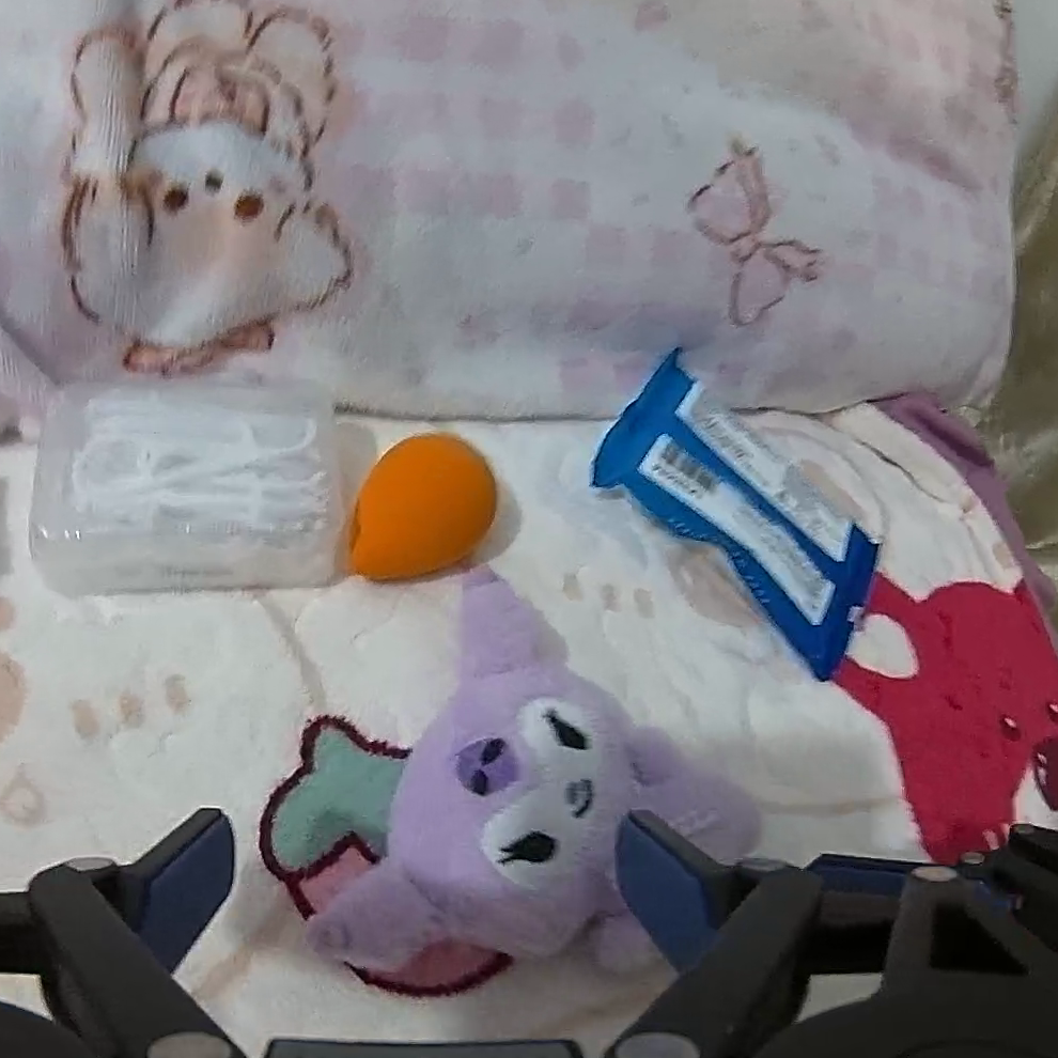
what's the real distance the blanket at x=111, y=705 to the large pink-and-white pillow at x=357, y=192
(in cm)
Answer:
Roughly 17.5 cm in a straight line.
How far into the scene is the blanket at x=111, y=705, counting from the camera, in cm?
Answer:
Its depth is about 20.7 cm.
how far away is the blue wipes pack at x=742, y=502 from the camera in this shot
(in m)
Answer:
Its depth is about 0.278 m.
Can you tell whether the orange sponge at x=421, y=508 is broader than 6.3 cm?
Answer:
No
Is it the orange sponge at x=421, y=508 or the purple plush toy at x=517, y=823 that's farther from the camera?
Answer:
The orange sponge is deeper.
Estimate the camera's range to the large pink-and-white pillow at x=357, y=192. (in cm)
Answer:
Roughly 22.7 cm.
